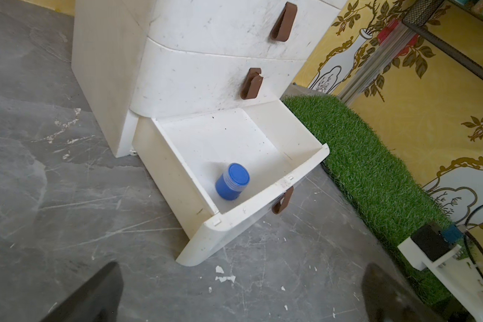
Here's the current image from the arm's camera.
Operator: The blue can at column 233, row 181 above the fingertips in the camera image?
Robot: yes
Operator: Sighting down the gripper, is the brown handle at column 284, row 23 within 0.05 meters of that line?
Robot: no
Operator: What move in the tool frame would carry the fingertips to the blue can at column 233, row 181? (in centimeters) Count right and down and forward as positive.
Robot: -0.7, 9.4, 18.6
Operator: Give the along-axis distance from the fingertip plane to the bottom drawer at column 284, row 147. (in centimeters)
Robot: 32.2
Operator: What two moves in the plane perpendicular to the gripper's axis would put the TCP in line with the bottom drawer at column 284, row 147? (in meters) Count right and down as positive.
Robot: 0.082, 0.126
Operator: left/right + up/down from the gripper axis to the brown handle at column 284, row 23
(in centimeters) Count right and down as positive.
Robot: 4.6, -7.2
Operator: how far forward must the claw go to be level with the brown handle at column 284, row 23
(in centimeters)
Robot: 20.9
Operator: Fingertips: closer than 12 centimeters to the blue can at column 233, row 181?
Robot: no
